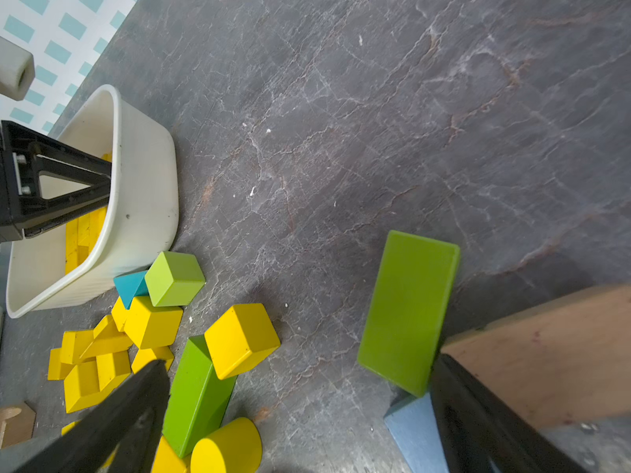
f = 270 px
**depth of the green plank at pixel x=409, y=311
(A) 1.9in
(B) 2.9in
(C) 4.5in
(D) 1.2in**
(C)

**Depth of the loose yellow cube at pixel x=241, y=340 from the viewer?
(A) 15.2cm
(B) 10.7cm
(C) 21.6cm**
(A)

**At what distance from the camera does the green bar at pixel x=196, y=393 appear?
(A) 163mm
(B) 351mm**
(A)

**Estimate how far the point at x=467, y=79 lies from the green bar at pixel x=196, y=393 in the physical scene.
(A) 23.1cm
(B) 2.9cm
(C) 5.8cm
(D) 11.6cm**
(A)

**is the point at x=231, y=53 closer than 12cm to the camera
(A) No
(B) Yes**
(A)

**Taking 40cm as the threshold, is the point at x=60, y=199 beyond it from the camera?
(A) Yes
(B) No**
(B)

